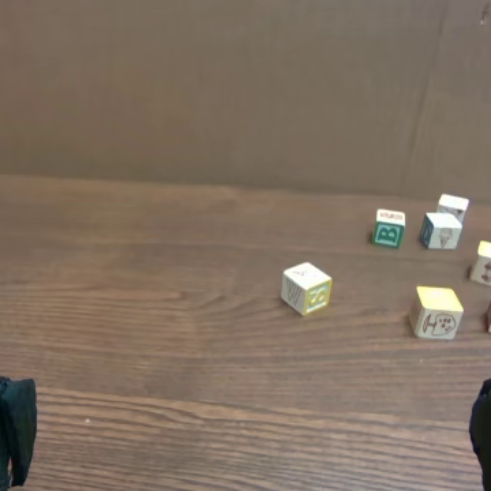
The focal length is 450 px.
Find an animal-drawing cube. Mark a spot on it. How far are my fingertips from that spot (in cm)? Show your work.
Where the fingertips would meet: at (231, 403), depth ≈ 9.5 cm
Animal-drawing cube: at (435, 311), depth ≈ 34.8 cm
Ahead = object depth − fingertip depth = 34.8 − 9.5 = 25.3 cm
Right of the fingertips ≈ 15.8 cm
Down from the fingertips ≈ 1.8 cm
Distance = √(ahead² + right² + down²) = √(25.3² + 15.8² + 1.8²) = 29.9 cm
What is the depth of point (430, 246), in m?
0.484
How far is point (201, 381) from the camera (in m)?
0.316
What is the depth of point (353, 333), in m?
0.363
